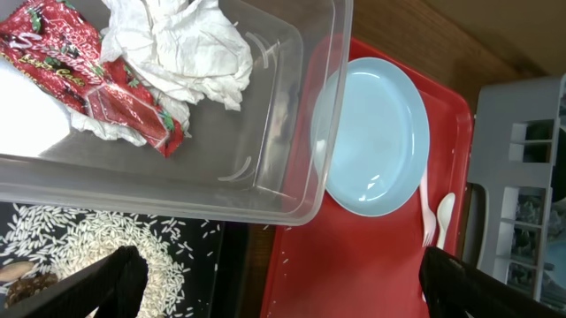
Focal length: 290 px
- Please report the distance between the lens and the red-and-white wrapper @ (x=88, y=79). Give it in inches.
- ~7.9 in
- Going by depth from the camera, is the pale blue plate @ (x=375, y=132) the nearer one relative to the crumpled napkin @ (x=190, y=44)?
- no
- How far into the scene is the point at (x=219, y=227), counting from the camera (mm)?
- ~271 mm
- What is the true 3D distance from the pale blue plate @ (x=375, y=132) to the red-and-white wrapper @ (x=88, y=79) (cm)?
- ~29.8 cm
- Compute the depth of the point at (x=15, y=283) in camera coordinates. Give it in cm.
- ~20.4 cm
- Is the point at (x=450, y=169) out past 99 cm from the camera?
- no
